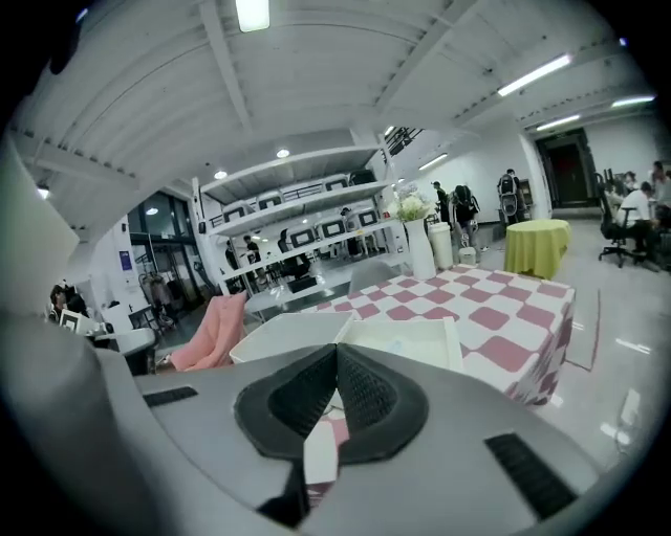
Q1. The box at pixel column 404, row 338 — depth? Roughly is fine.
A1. Roughly 30 cm.

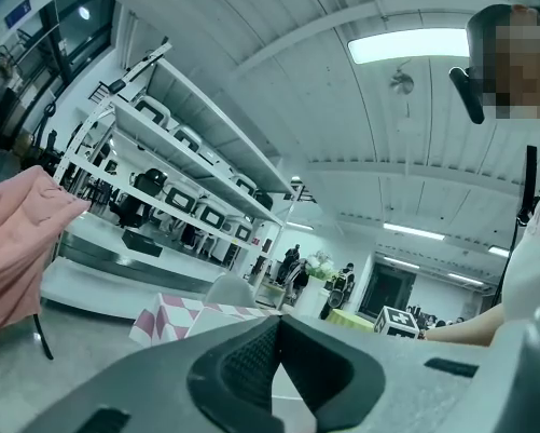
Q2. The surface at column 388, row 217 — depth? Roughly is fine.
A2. Roughly 338 cm.

